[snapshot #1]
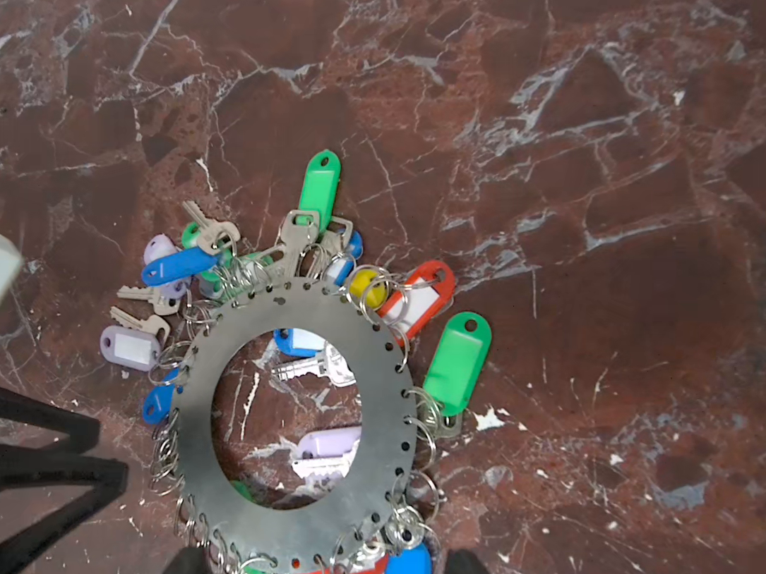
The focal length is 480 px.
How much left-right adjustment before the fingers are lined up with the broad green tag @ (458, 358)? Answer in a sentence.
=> I'd say 7.0 cm right.
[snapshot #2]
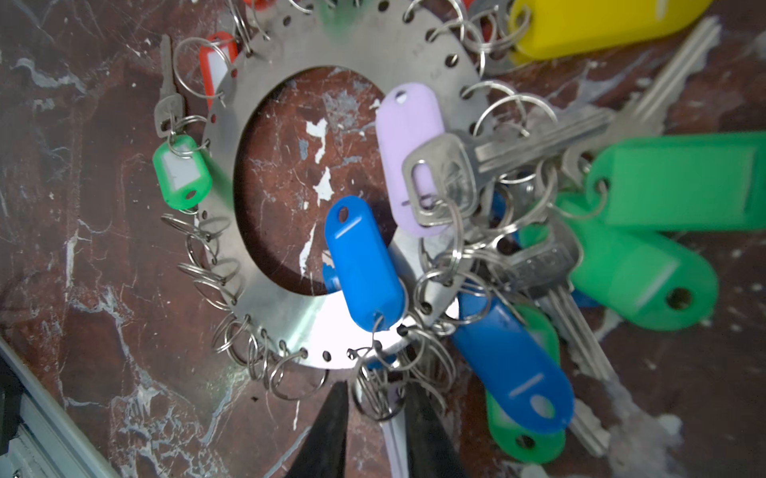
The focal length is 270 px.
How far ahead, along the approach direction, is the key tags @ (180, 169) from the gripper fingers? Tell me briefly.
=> Approx. 6.9 cm.
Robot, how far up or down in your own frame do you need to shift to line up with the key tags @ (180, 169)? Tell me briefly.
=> Should be 5.8 cm up.
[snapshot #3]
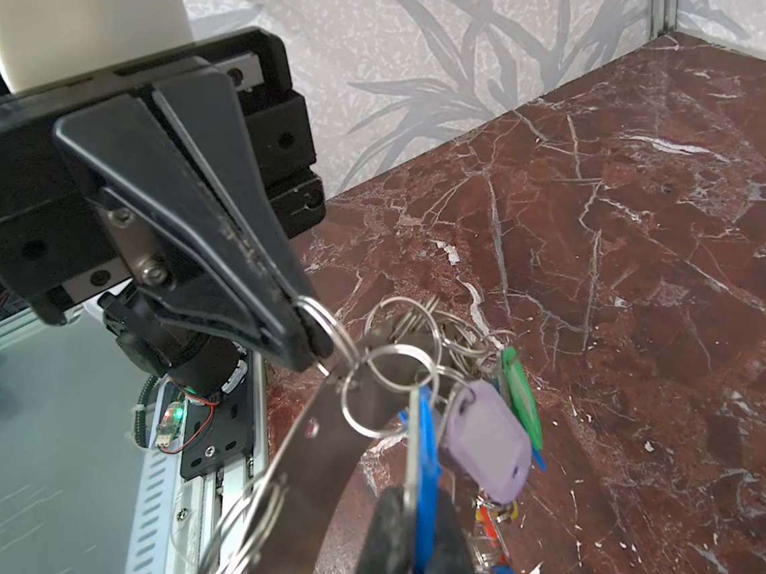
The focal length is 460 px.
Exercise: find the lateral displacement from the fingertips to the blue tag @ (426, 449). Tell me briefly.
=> Estimate: 0.5 cm right.
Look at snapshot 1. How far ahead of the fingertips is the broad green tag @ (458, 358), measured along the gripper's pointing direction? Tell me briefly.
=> 13.1 cm along the approach axis.
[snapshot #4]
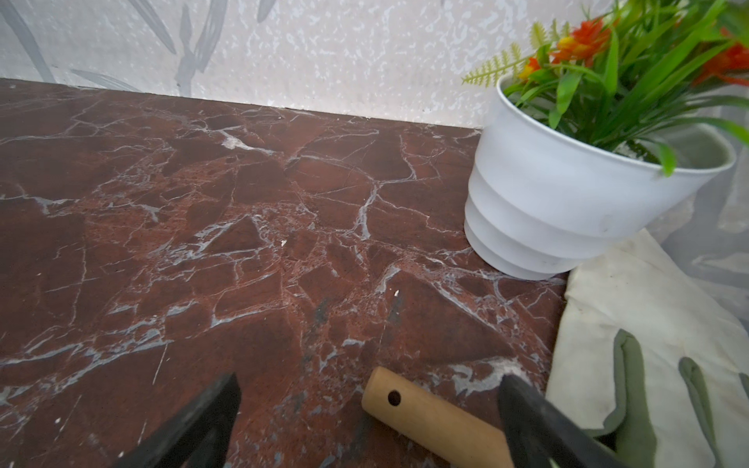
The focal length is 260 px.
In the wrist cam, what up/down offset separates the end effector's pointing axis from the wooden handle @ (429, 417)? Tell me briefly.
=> About 4.9 cm down.
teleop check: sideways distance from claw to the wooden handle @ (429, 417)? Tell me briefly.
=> 3.4 cm right or so.
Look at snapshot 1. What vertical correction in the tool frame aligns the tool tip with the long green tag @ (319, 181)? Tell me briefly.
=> Estimate: 1.9 cm up.
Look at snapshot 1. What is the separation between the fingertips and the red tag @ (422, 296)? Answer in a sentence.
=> The fingertips are 16.3 cm from the red tag @ (422, 296).
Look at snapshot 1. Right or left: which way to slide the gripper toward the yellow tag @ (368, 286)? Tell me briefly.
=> Going by the photo, right.
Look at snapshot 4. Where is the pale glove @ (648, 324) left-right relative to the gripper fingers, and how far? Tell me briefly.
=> Around 20.6 cm right.
